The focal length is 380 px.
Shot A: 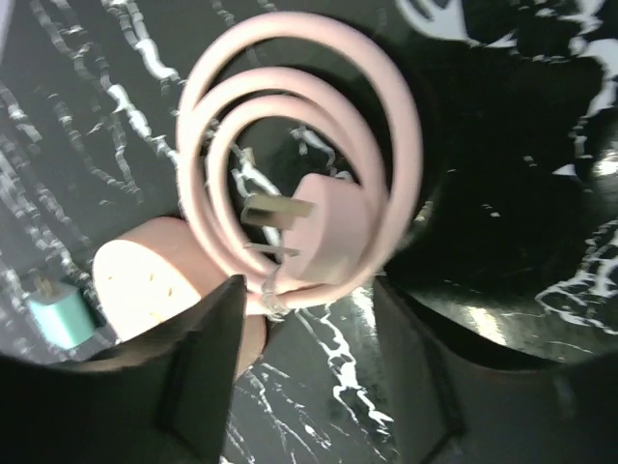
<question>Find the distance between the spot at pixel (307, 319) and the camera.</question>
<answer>182 mm</answer>
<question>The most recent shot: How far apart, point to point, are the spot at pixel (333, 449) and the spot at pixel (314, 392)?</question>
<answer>44 mm</answer>
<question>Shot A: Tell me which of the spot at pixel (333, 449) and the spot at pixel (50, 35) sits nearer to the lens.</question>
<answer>the spot at pixel (50, 35)</answer>
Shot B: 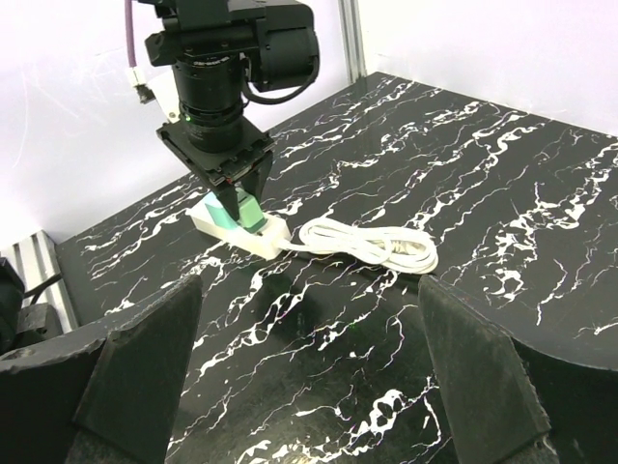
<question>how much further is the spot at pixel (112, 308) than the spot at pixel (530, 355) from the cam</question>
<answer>418 mm</answer>
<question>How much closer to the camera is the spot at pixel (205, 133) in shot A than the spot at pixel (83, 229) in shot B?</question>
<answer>536 mm</answer>
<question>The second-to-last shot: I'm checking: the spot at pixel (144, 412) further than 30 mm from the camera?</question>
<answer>yes</answer>
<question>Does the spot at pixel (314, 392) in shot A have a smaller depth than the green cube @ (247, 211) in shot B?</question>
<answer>yes</answer>
